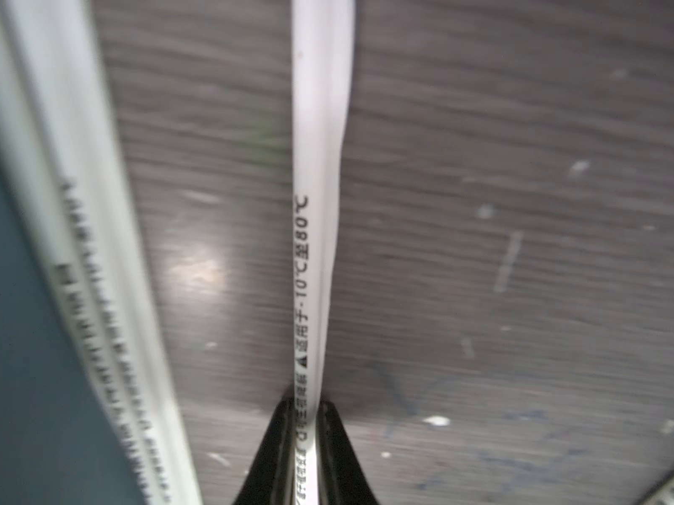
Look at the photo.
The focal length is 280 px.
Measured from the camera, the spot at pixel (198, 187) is 0.064 meters away.
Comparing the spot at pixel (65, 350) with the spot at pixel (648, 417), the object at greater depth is the spot at pixel (648, 417).
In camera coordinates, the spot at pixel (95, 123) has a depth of 0.057 meters.
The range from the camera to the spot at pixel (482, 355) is 0.088 meters.
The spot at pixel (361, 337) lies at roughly 0.083 meters from the camera.
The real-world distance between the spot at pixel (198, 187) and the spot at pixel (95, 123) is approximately 0.024 meters.
